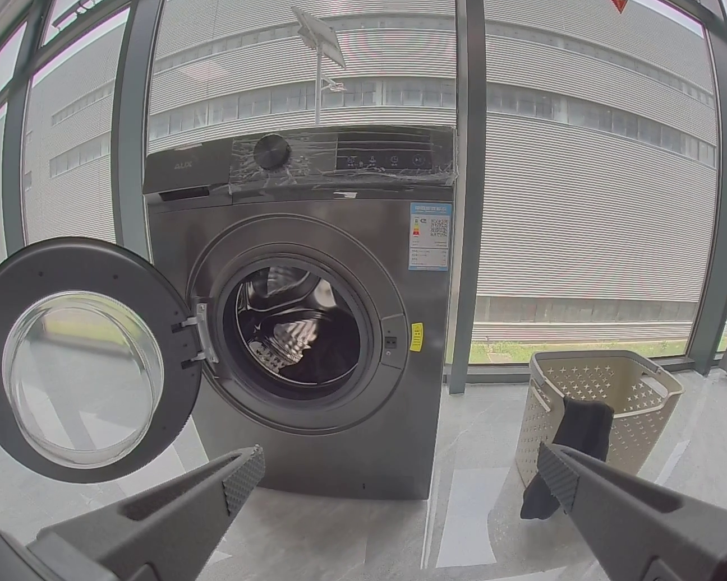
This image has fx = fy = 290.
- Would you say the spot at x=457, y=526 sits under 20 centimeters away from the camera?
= No
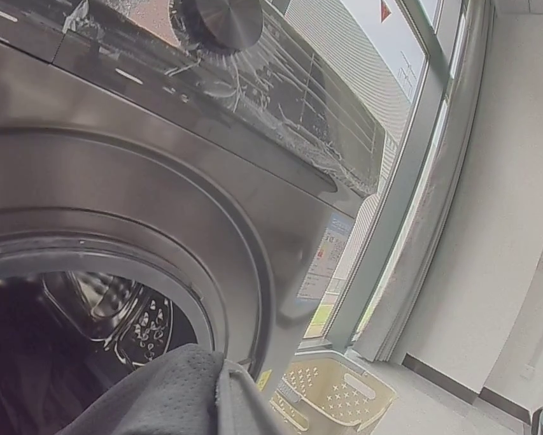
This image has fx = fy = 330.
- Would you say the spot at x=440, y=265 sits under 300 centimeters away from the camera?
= Yes
